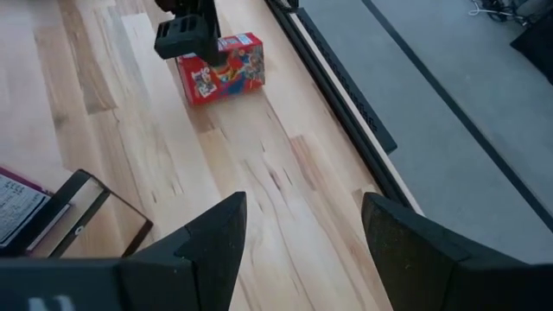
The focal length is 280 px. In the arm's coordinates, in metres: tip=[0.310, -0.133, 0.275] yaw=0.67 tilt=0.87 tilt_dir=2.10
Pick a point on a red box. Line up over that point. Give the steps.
Red box: pixel (212, 83)
Going straight down, the gripper lands at: (254, 278)
Gap right in the picture: about -0.080 m
Gap up in the picture: about 0.268 m
Picture right, in the arm's axes = (cos(yaw), sin(yaw)) = (cos(0.67), sin(0.67)) = (0.784, 0.621)
Picture up, in the arm's axes = (-sin(yaw), cos(yaw)) = (-0.621, 0.784)
Move = gap right * picture right + gap up * picture up = -0.080 * (0.784, 0.621) + 0.268 * (-0.621, 0.784) = (-0.229, 0.160) m
Goal = tip + move = (0.310, -0.133) + (-0.229, 0.160) = (0.081, 0.027) m
Length of the move = sqrt((-0.229)^2 + 0.160^2) = 0.279 m
Lined up to begin with (within 0.02 m)? 0.279 >= 0.02, so no
